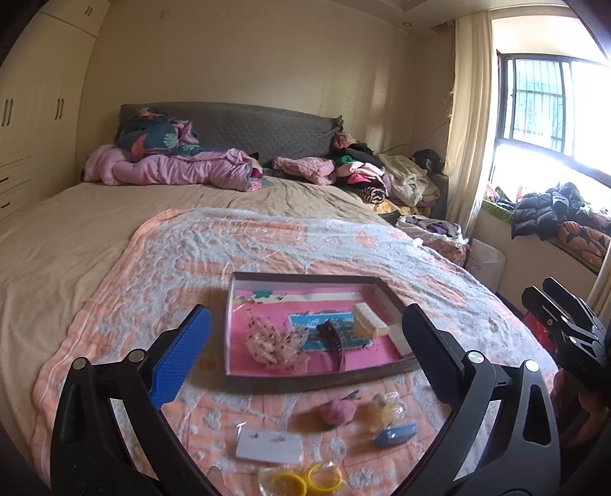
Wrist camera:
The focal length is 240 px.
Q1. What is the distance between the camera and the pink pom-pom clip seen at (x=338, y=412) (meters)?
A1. 0.197 m

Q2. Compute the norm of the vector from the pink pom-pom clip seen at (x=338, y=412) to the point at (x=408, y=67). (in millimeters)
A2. 3186 mm

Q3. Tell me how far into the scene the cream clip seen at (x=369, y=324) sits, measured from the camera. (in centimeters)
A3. 33.4 cm

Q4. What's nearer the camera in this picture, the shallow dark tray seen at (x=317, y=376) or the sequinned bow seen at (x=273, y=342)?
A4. the shallow dark tray

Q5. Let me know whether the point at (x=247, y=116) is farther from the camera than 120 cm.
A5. yes

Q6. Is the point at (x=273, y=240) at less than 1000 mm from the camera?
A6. yes

